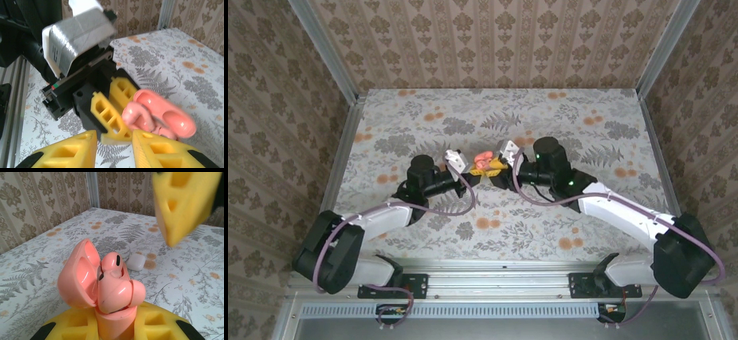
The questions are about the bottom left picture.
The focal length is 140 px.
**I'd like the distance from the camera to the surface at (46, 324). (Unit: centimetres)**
about 6.1cm

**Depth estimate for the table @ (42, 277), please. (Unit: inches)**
about 14.2in

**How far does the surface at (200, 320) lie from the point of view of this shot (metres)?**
about 0.252m

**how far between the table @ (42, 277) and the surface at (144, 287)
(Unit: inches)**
about 14.3in

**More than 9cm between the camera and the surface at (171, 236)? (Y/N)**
N

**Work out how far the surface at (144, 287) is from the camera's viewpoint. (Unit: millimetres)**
about 61mm

